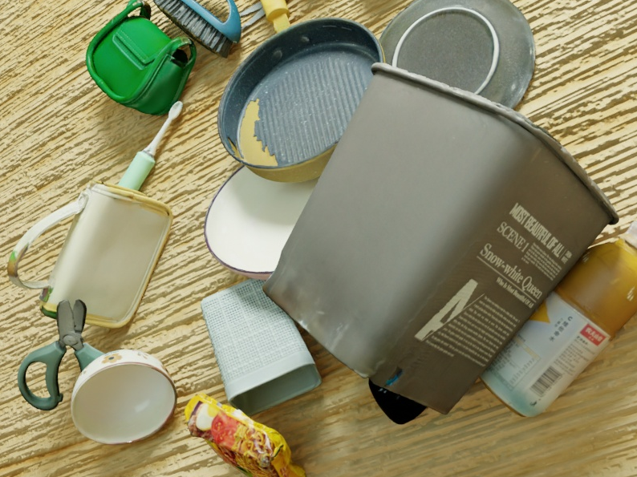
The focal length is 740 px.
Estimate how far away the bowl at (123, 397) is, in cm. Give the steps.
Edge pixels: (71, 397), (176, 397)
Real size ~ 11.8 cm
Size in the image = 176 - 71 = 105 px
Depth = focal length * real size / size in the image = 740 * 11.8 / 105 = 83.2 cm
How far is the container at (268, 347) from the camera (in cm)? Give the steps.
Edge pixels: (228, 287), (279, 404)
Real size ~ 13.0 cm
Size in the image = sqrt((279 - 228)**2 + (404 - 287)**2) = 128 px
Depth = focal length * real size / size in the image = 740 * 13.0 / 128 = 75.2 cm
